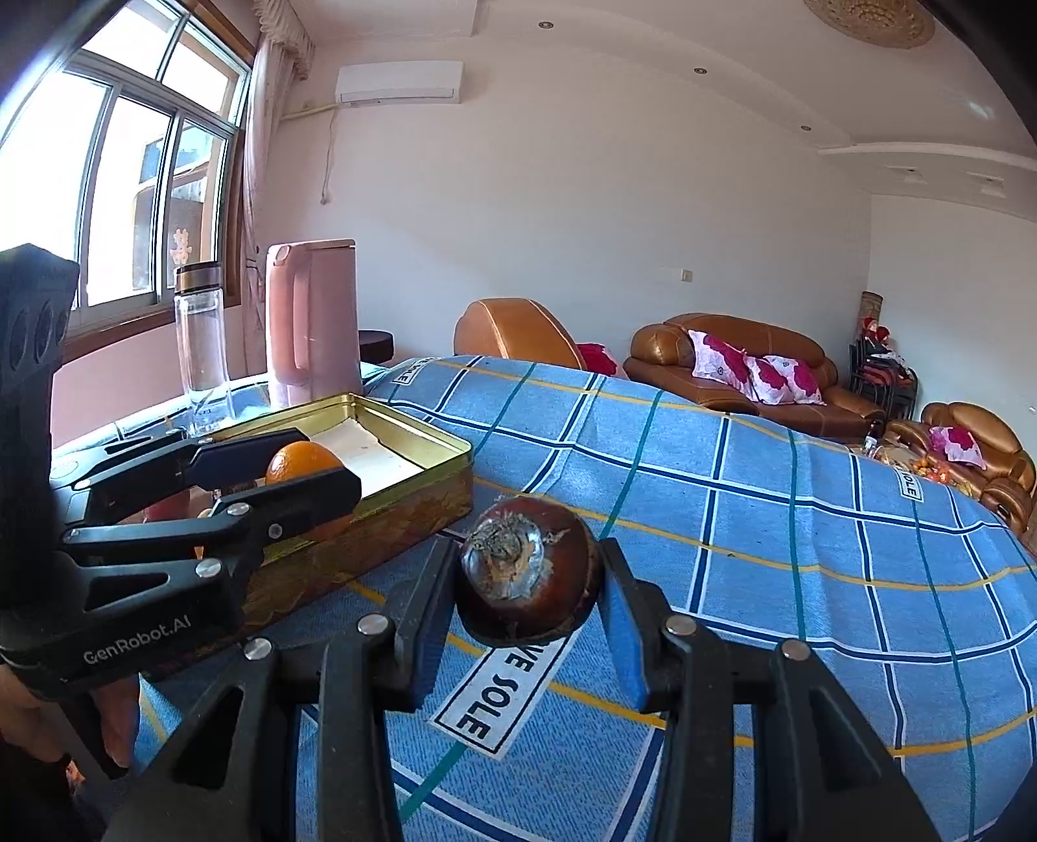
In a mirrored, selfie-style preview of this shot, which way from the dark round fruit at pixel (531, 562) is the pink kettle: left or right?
right
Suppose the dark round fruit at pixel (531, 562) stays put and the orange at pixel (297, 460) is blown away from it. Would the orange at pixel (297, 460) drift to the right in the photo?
no
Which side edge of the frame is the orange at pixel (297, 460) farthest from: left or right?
right
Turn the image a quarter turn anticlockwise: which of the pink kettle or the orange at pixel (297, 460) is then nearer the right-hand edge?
the orange
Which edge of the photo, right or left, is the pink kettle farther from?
right
